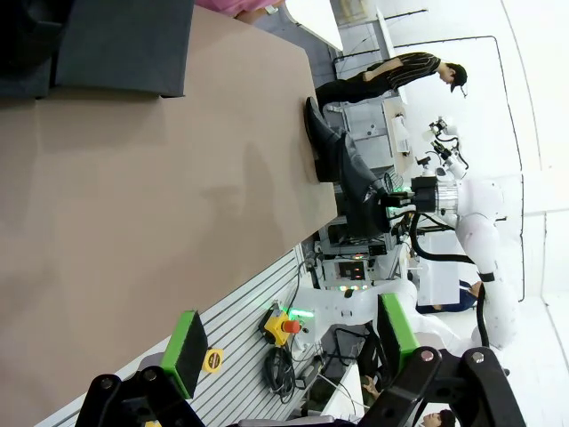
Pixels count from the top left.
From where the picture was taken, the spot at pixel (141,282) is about 44 cm away.
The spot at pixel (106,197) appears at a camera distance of 39 cm.
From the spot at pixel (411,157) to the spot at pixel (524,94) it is 209 cm.
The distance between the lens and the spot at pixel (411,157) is 280 cm.
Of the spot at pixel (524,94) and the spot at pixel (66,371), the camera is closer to the spot at pixel (66,371).
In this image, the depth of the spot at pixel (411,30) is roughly 348 cm.
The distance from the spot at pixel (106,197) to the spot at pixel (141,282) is 13 cm.
